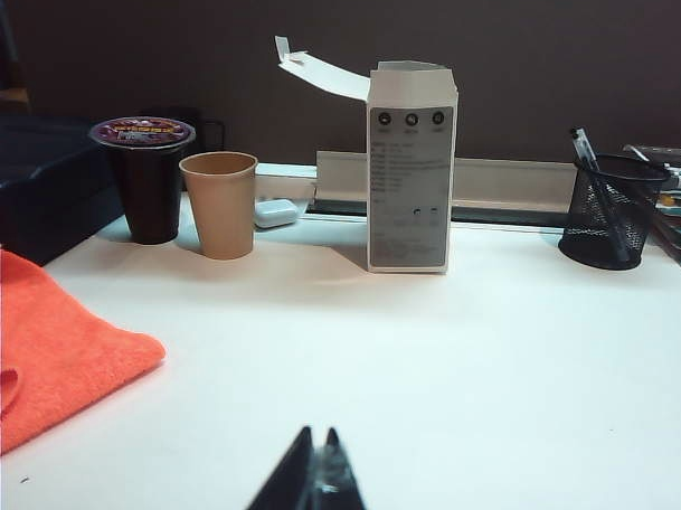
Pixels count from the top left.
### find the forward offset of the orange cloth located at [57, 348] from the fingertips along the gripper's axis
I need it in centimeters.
Looks like 20.9 cm.

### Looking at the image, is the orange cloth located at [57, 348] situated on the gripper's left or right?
Should be left.

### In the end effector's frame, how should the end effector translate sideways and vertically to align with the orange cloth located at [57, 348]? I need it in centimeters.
You'd move 20.9 cm left and 15.7 cm down.

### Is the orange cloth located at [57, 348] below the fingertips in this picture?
No.

